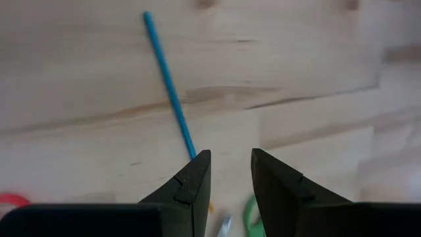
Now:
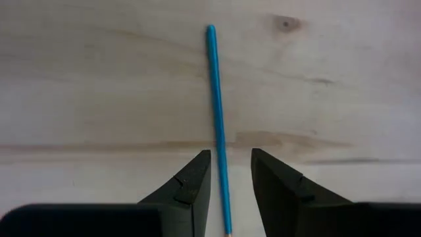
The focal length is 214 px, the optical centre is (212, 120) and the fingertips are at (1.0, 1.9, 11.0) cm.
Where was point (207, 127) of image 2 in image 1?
[161, 90]
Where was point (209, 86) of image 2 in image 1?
[156, 58]
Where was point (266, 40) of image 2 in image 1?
[192, 16]
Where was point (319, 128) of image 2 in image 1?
[250, 77]
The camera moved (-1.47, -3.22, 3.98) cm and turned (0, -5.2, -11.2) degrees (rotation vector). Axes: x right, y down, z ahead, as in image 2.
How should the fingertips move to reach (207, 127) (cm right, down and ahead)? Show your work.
Match in image 1: (161, 90)
Lens distortion: small
Without the rotation = (161, 90) rotated by (0, 5.2, 11.2) degrees = (188, 83)
Parallax in y = 83 - 127 = -44 px
Pixels from centre = 83 - 120 = -37 px
Depth = (focal length * move down - pixels from centre * move ahead) / parallax = (214 * (-3.22) - (-37) * 3.98) / (-44) = (-689.08 - (-147.26)) / (-44) = -541.82 / (-44) = 12.3 cm
Right of the camera = (x - centre x) * depth / focal length = (207 - 212) * 12.3 / 214 = -0.3 cm
Down from the camera = (y - centre y) * depth / focal length = (127 - 120) * 12.3 / 214 = 0.4 cm
Offset = (right, down, depth) - fingertips = (-0.3, 0.4, 12.3) - (1.0, 1.9, 11.0) = (-1.3, -1.5, 1.3) cm
Would the fingertips close on that exact spot? no
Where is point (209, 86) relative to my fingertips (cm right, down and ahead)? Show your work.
Match in image 1: (156, 58)
Lens distortion: small
Without the rotation = (156, 58) rotated by (0, 5.2, 11.2) degrees = (189, 51)
Parallax in y = 51 - 86 = -35 px
Pixels from centre = 51 - 120 = -69 px
Depth = (focal length * move down - pixels from centre * move ahead) / parallax = (214 * (-3.22) - (-69) * 3.98) / (-35) = (-689.08 - (-274.62)) / (-35) = -414.46 / (-35) = 11.8 cm
Right of the camera = (x - centre x) * depth / focal length = (209 - 212) * 11.8 / 214 = -0.2 cm
Down from the camera = (y - centre y) * depth / focal length = (86 - 120) * 11.8 / 214 = -1.9 cm
Offset = (right, down, depth) - fingertips = (-0.2, -1.9, 11.8) - (1.0, 1.9, 11.0) = (-1.2, -3.8, 0.8) cm
Would the fingertips close on that exact spot? no
